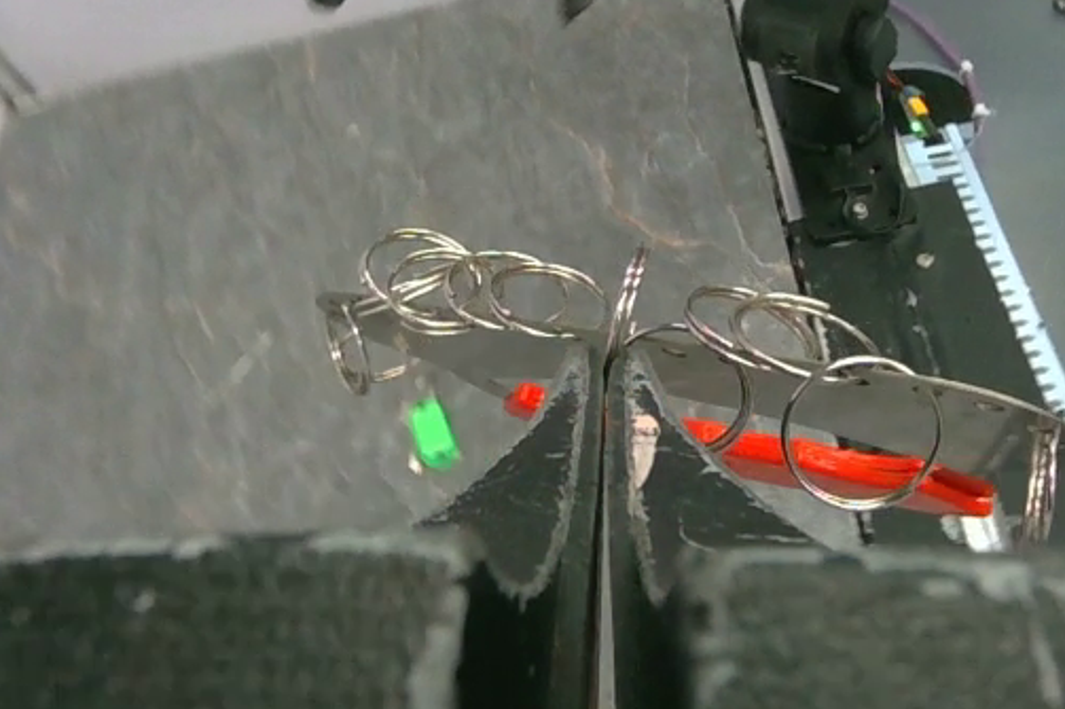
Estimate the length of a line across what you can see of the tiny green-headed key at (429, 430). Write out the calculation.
Physical size ≈ 4.8 cm
Opposite edges: (420, 400), (442, 471)
Size in pixels = √((442 − 420)² + (471 − 400)²) = 74 px
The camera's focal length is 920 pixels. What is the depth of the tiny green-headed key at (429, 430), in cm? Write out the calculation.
Depth = focal length × physical size / size in pixels = 920 × 4.8 / 74 = 59.7 cm
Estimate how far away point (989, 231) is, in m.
0.577
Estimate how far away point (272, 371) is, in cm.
63.3
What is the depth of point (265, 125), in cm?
80.1
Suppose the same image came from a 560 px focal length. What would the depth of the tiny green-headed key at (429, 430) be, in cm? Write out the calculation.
Depth = focal length × physical size / size in pixels = 560 × 4.8 / 74 = 36.3 cm
